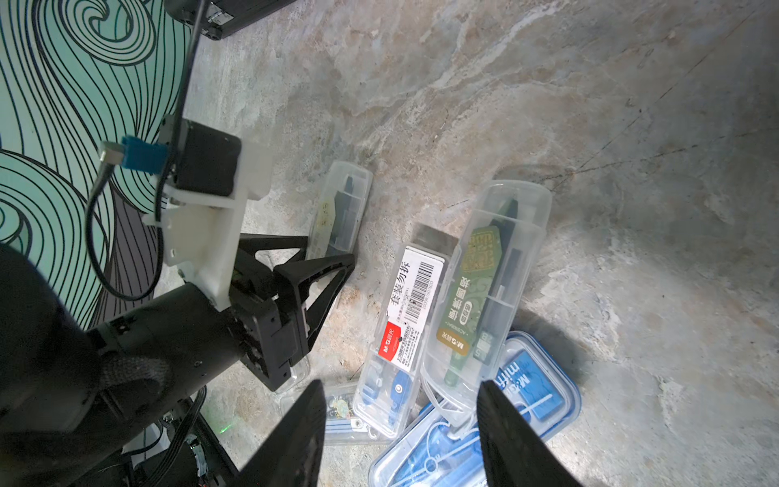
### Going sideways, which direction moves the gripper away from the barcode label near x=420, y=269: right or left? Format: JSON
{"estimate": "left"}

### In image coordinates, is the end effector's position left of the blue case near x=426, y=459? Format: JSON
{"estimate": true}

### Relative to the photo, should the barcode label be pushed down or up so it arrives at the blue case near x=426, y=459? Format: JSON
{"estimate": "down"}

